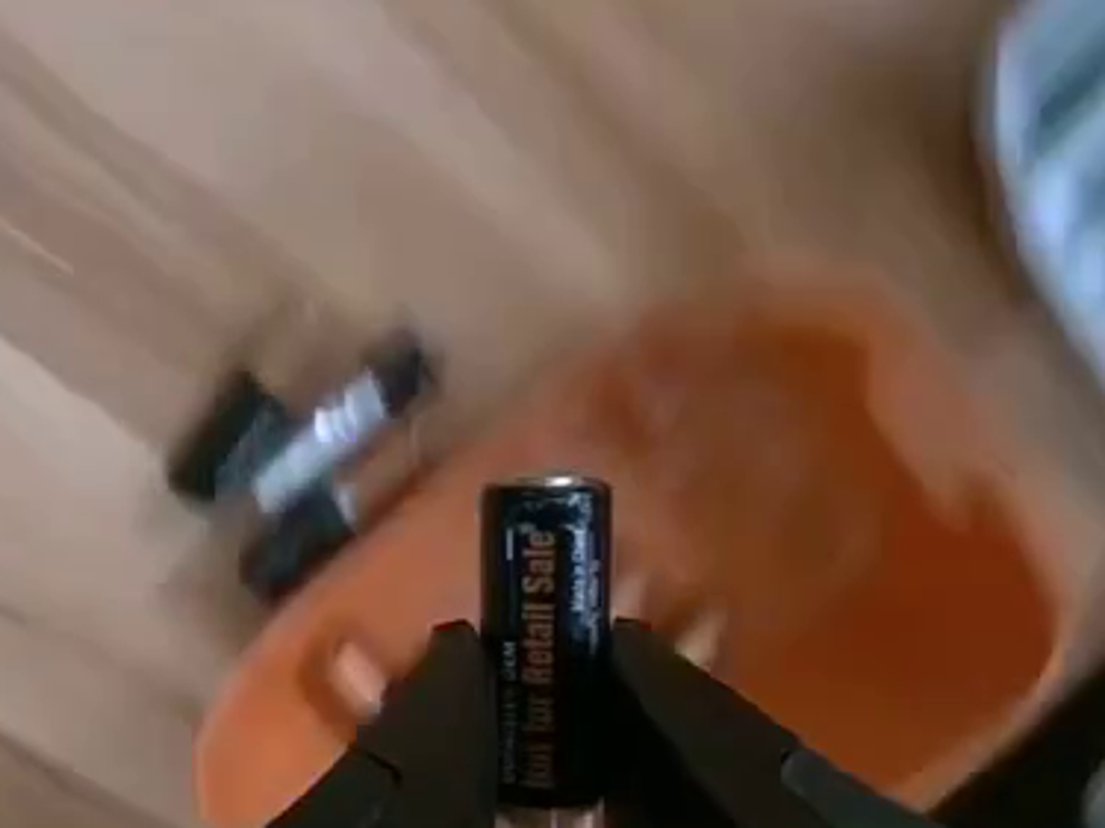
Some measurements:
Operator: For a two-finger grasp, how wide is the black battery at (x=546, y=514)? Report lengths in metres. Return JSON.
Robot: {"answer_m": 0.012}
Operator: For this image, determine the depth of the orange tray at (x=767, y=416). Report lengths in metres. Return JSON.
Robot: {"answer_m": 0.217}
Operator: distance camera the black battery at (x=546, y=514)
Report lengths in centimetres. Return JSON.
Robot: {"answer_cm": 9.3}
